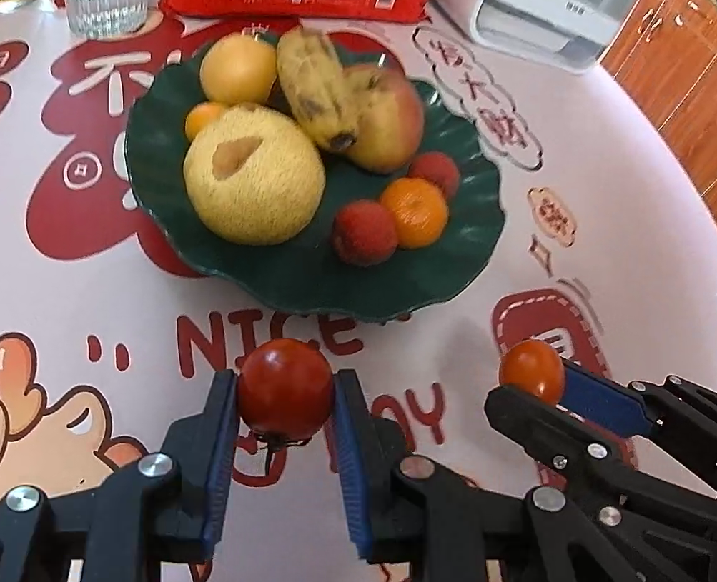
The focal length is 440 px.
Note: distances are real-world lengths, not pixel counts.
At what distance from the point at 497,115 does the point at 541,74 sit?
0.18m

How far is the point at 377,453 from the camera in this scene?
0.09 metres

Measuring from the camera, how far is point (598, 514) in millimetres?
91

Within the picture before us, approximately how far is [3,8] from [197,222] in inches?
15.00

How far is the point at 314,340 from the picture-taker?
0.710ft

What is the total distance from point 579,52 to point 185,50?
20.10 inches

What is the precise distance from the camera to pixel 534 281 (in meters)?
0.29

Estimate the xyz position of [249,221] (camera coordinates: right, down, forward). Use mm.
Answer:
(-48, -31, 189)

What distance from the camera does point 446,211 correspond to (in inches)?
9.47

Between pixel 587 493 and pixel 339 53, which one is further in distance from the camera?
pixel 339 53

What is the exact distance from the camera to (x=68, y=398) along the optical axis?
0.16 meters

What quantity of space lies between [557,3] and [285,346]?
1.655 ft

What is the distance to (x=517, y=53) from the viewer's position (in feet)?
1.56

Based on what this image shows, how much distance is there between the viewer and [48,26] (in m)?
0.27

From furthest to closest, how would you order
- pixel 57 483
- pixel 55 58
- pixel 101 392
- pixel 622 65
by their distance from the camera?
pixel 622 65 > pixel 55 58 > pixel 101 392 > pixel 57 483

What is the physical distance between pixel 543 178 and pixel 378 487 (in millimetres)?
345

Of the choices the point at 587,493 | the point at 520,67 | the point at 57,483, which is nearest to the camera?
the point at 587,493

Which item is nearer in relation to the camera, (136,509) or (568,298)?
(136,509)

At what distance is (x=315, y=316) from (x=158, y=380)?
0.08 meters

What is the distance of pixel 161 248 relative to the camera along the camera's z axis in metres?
0.21

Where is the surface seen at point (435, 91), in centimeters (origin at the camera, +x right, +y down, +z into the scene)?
(6.5, -15.3, 31.5)

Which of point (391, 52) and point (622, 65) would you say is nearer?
point (391, 52)

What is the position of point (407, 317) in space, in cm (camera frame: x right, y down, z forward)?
(2.7, 1.5, 24.2)
